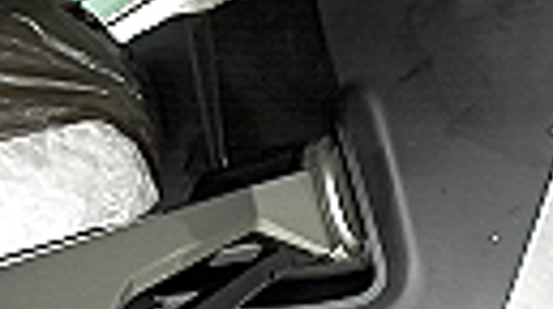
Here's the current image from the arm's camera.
Guess how far the spot at (387, 83) is from the lens. In m, please. Number only.
0.447
Guess how far the spot at (242, 208) is from the lens. In m, please. Number only.
0.289
Guess how far the spot at (126, 190) is from the lens. In m, please. Number only.
0.337
